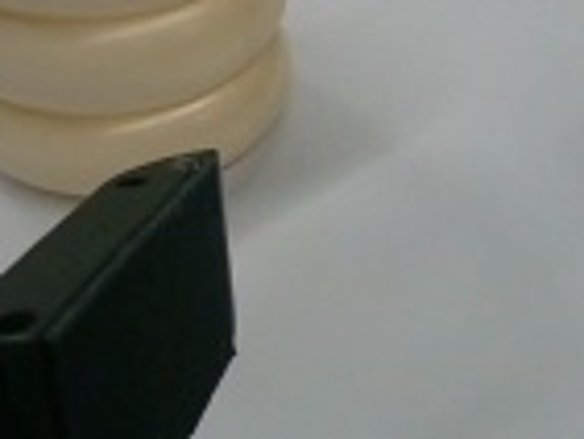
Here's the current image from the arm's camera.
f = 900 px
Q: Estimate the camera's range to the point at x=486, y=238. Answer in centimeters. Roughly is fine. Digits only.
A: 27
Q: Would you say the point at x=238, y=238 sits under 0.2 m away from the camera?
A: No
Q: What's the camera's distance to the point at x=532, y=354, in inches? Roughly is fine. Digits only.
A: 10
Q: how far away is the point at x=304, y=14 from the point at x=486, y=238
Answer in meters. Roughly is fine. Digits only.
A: 0.14
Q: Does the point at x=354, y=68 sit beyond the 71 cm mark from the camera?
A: No
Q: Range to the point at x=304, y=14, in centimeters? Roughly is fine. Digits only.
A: 36
